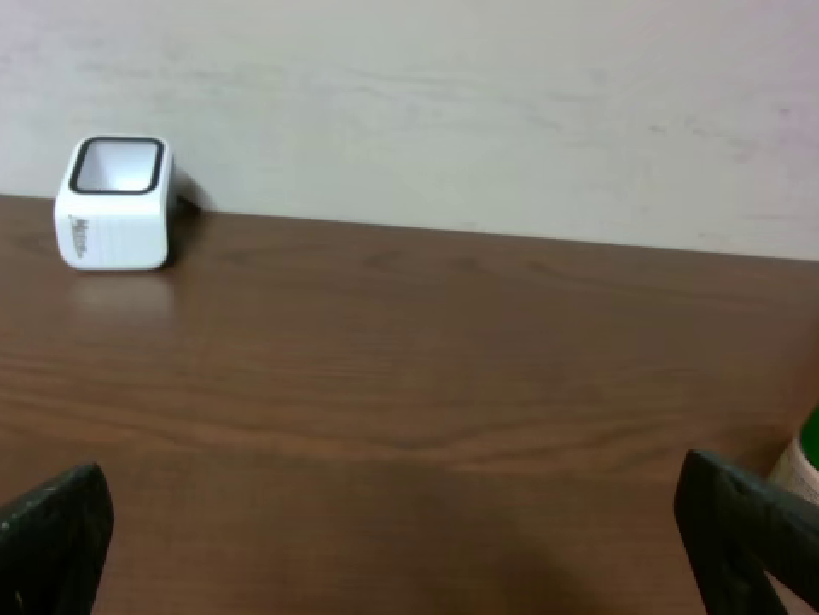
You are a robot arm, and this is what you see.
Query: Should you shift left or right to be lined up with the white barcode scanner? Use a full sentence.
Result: The white barcode scanner lies to the gripper's left.
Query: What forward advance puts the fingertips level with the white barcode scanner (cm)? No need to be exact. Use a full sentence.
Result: The white barcode scanner lies ahead of the gripper tips, along the gripper axis, by 38 cm.
